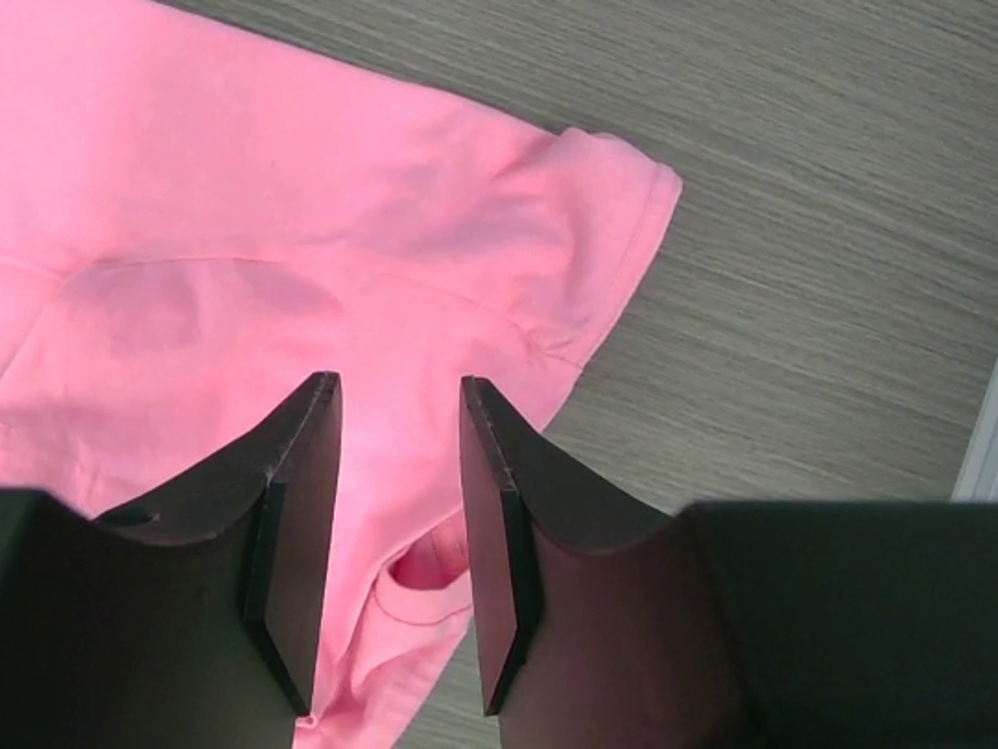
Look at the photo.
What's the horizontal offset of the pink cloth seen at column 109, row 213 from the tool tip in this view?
left: 12 cm
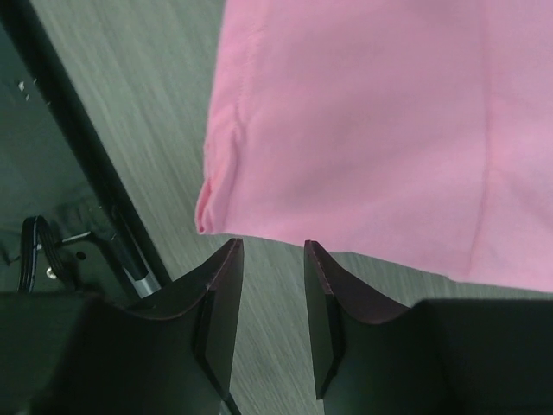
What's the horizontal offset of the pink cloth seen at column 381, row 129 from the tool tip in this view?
right: 6 cm
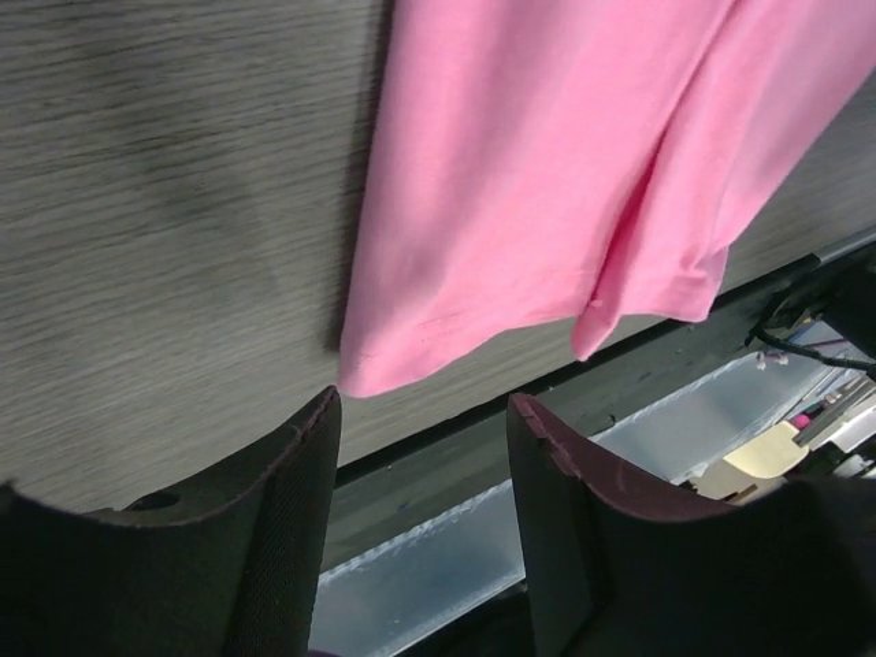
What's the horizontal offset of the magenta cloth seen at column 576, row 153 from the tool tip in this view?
right: 5 cm
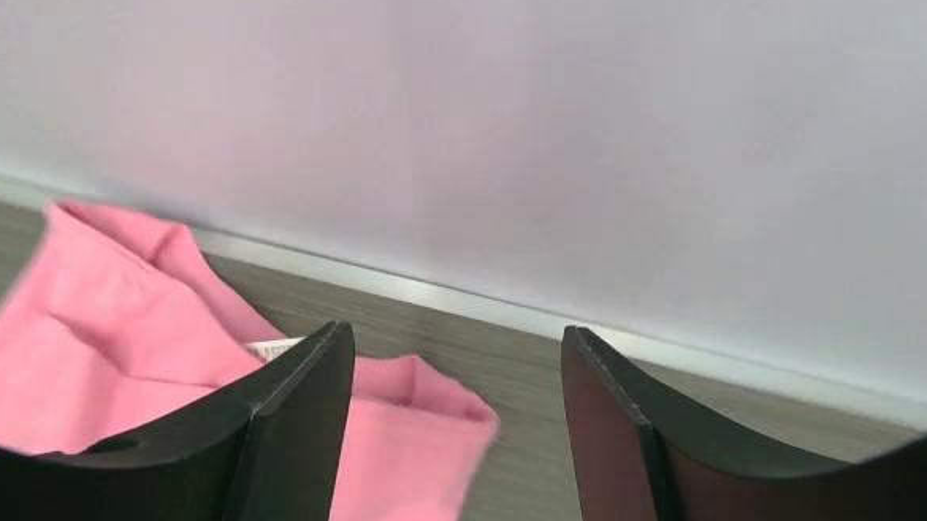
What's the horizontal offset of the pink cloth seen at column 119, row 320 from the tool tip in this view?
left: 18 cm
